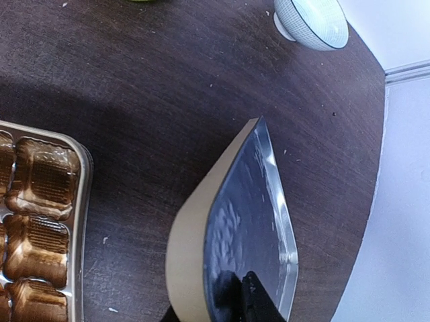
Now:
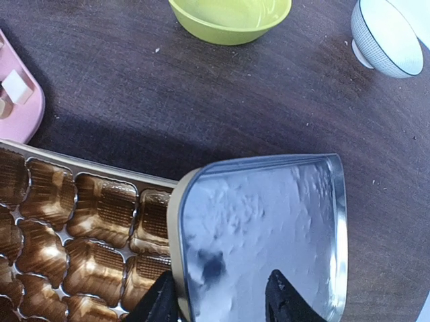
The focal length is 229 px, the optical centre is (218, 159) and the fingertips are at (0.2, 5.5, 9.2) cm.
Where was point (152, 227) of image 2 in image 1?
[39, 188]
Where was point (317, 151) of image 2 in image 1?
[220, 113]
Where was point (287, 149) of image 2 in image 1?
[187, 109]
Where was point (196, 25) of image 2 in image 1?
out of view
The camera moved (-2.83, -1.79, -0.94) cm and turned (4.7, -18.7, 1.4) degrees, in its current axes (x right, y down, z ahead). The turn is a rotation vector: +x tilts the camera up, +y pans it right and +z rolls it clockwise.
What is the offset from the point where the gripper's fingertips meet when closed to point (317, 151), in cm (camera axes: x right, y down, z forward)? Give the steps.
In image 1: (220, 113)
Lens distortion: small
Without the rotation = (220, 113) rotated by (-4.7, 18.7, -1.4) degrees = (296, 129)
Disparity in y = 129 - 151 = -22 px
Pixels from centre = 129 - 159 = -30 px
Depth = (focal length × move down - pixels from centre × move ahead) / disparity = (229 × (-1.79) - (-30) × (-0.94)) / (-22) = (-409.91 - 28.2) / (-22) = -438.11 / (-22) = 19.9 cm
Right of the camera ≈ 9.2 cm
Down from the camera ≈ -0.8 cm
From the fingertips = (right, down, depth) - fingertips = (9.2, -0.8, 19.9) - (0.2, 5.5, 9.2) = (9.0, -6.3, 10.7) cm
Between the fingers? no
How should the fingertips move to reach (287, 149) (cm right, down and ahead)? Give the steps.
In image 1: (187, 109)
Lens distortion: too large to triangulate
Depth by eye ≈ 20.1 cm
Right of the camera ≈ 6.3 cm
Down from the camera ≈ -0.9 cm
From the fingertips = (right, down, depth) - fingertips = (6.3, -0.9, 20.1) - (0.2, 5.5, 9.2) = (6.1, -6.4, 10.9) cm
Between the fingers? no
